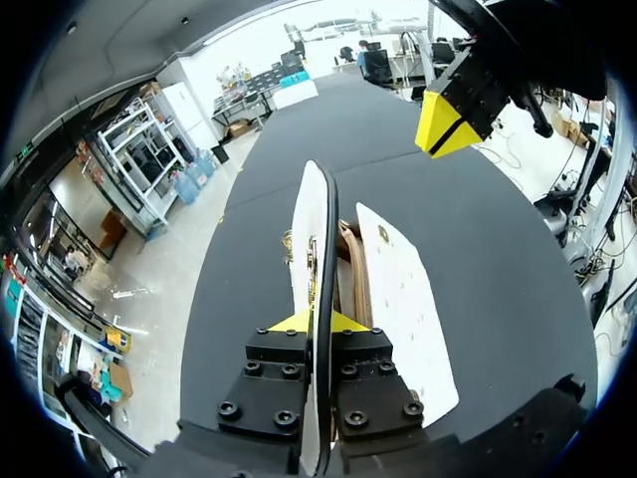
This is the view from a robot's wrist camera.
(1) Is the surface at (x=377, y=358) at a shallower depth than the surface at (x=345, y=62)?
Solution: yes
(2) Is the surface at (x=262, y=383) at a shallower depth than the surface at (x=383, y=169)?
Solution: yes
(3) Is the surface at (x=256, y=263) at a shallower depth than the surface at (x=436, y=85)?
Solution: no
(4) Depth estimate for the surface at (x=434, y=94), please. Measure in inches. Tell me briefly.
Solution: Close to 3.6 in.
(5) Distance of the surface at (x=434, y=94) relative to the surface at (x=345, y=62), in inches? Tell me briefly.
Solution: approx 220.9 in
